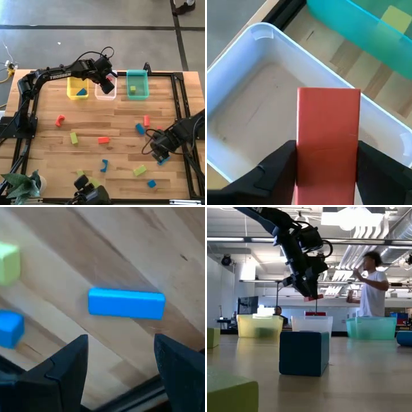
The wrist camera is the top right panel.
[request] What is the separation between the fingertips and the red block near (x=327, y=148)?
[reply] 0.015m
